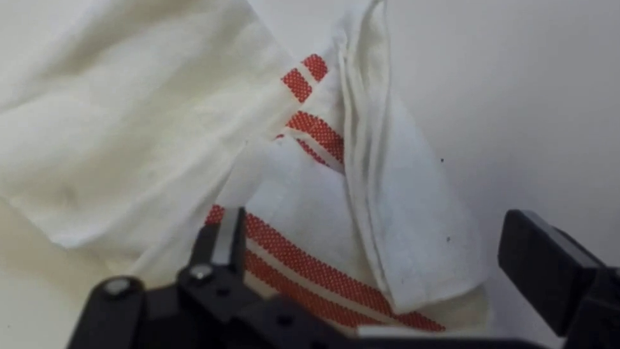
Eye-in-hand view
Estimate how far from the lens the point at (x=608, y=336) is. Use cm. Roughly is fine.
9 centimetres
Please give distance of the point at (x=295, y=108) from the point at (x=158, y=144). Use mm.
69 millimetres
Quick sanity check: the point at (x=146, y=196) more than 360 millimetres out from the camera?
No
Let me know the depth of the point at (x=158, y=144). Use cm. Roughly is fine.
22 centimetres
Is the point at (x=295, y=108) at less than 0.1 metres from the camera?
No
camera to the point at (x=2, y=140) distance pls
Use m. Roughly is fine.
0.21 metres
